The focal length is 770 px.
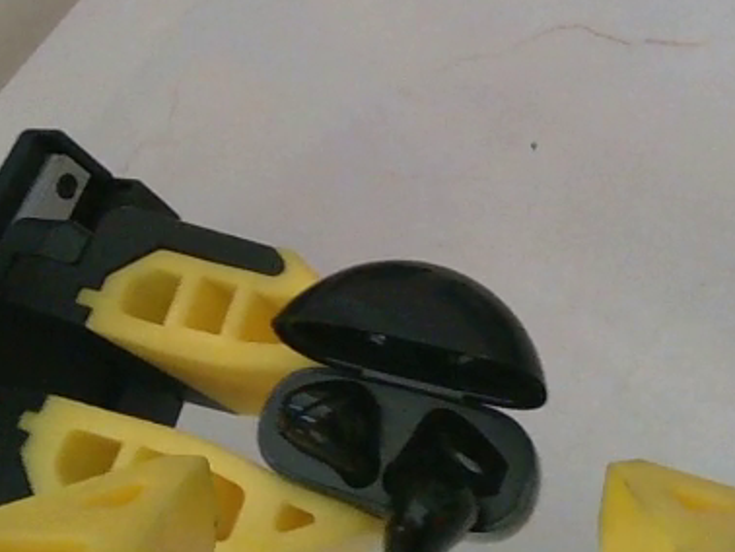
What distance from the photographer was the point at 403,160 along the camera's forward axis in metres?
0.383

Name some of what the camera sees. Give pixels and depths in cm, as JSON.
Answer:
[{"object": "protruding earbud", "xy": [430, 514], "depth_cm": 11.6}, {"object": "case", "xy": [508, 465], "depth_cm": 12.4}]

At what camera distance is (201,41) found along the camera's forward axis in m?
0.504

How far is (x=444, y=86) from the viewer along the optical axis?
389mm

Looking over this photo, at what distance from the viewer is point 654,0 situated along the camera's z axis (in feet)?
1.150

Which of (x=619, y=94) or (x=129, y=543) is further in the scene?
(x=619, y=94)

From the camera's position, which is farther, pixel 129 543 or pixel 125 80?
pixel 125 80

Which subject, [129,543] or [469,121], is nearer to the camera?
[129,543]

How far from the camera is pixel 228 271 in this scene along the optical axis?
0.150 meters

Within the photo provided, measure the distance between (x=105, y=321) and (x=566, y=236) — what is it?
0.731ft

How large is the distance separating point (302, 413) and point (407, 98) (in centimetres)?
29.7

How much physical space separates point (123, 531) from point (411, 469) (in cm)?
5.8

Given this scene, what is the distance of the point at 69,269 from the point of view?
6.04 inches

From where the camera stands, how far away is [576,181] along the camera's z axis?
332 mm

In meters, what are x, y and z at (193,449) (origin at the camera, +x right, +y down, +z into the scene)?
(-0.030, 0.030, 0.138)

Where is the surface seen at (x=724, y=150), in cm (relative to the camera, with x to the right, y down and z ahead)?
(14.7, -5.2, 30.5)

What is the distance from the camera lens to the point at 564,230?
12.80 inches
